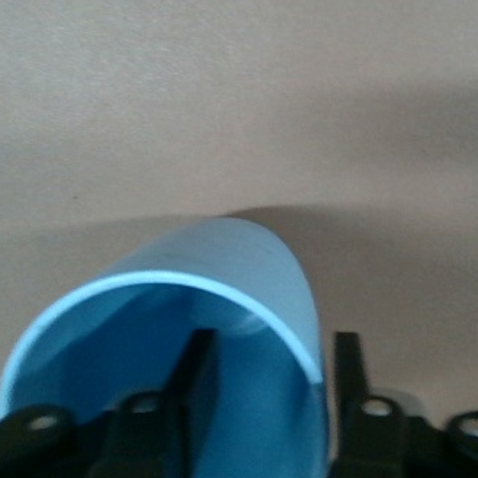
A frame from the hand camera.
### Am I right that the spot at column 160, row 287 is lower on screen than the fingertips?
No.

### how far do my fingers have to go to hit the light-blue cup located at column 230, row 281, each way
Left: 0.3 inches, up: 1.5 inches, back: 1.0 inches.

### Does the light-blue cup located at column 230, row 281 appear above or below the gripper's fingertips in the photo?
Above.

